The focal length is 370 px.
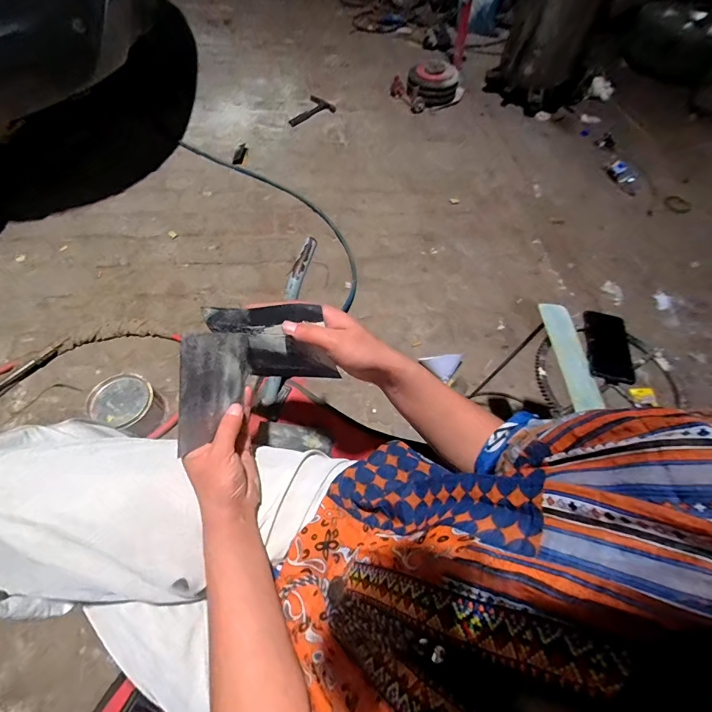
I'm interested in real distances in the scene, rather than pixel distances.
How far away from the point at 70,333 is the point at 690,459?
1332mm

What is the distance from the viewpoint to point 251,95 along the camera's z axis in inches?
69.36

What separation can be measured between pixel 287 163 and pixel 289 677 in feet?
5.43

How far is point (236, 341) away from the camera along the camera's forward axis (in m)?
0.40

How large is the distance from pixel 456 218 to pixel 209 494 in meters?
1.34

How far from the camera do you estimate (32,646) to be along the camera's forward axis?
73.7 centimetres

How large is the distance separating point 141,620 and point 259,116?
6.238 feet

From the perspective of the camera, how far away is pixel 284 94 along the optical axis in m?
1.78

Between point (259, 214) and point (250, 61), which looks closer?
point (259, 214)

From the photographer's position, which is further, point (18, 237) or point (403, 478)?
point (18, 237)

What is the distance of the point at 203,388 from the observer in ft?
1.22

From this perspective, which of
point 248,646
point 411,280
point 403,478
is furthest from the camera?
point 411,280

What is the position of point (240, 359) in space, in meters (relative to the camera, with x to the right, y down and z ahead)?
(-0.127, 0.004, 0.405)

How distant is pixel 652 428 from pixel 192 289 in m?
1.21

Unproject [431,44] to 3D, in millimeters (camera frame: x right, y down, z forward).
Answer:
(431, -1781, 2104)

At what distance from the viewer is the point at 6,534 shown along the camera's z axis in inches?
12.00

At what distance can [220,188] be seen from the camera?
1.41 meters

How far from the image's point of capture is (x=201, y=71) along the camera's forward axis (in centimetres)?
183.5

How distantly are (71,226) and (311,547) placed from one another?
1442 millimetres

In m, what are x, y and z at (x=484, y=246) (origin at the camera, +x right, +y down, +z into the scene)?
(0.462, -0.394, 1.324)

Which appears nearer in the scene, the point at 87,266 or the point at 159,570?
the point at 159,570

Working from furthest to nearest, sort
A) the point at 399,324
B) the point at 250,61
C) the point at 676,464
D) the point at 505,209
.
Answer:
the point at 250,61 > the point at 505,209 > the point at 399,324 > the point at 676,464

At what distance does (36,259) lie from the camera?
47.13 inches
